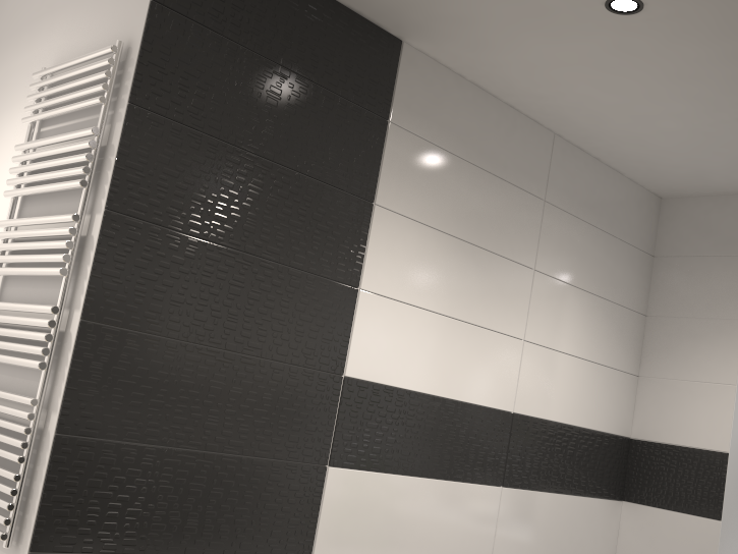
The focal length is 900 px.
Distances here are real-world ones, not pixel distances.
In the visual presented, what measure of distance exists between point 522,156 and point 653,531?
1.73 meters

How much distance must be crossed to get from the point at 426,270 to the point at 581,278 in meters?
0.96

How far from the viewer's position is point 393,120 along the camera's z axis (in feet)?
9.70

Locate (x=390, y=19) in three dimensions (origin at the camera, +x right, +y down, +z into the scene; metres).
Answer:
(0.07, -0.81, 2.86)

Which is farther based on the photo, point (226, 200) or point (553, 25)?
point (553, 25)

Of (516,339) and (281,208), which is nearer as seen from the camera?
(281,208)

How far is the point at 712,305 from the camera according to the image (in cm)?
390

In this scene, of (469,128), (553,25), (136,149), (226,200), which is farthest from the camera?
(469,128)

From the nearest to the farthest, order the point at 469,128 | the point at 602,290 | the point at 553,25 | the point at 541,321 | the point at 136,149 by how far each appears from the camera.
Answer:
1. the point at 136,149
2. the point at 553,25
3. the point at 469,128
4. the point at 541,321
5. the point at 602,290

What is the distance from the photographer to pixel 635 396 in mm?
4052

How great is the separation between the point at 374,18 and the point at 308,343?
105 centimetres

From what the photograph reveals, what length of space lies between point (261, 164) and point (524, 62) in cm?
100

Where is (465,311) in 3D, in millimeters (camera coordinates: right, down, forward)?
(346, 122, 3219)

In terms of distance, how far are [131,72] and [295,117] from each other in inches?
20.8

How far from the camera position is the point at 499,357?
3.36m

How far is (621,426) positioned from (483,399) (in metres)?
1.00

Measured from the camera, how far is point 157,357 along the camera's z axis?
236 cm

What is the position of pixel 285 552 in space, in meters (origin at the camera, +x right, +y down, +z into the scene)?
(-0.25, 0.81, 2.65)

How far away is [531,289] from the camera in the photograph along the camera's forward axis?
3500mm

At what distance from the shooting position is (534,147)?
350 cm

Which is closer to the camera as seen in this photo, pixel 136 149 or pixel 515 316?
pixel 136 149

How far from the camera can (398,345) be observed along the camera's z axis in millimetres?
2982

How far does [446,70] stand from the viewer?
314 centimetres
